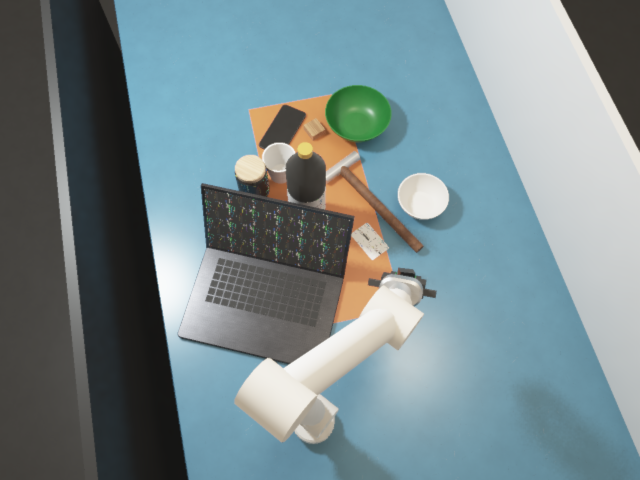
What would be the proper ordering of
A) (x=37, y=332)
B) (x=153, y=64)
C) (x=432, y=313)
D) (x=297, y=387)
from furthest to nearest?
(x=37, y=332)
(x=153, y=64)
(x=432, y=313)
(x=297, y=387)

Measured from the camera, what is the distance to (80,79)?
154.6 centimetres

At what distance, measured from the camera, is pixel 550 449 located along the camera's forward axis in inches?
52.78

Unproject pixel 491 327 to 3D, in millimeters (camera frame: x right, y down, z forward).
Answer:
(395, 202, 1447)

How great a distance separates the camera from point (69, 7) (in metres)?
1.609

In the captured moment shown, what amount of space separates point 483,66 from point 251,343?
37.33 inches

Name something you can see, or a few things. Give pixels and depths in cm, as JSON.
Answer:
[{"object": "phone", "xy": [283, 126], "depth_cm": 165.3}, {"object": "cup", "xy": [277, 161], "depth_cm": 160.1}]

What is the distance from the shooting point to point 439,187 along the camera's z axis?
1556mm

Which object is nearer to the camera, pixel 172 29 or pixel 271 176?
pixel 271 176

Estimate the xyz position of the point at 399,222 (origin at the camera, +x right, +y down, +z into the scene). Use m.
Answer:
(0.193, -0.043, 1.526)

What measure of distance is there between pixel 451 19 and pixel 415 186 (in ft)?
1.873

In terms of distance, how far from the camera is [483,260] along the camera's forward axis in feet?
4.964

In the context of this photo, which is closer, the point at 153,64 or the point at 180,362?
the point at 180,362

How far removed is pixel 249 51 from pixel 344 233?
697 mm

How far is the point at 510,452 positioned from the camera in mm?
1338

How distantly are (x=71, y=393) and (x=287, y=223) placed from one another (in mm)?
1145

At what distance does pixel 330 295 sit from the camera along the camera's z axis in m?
1.463

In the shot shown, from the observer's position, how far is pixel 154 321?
1.792 metres
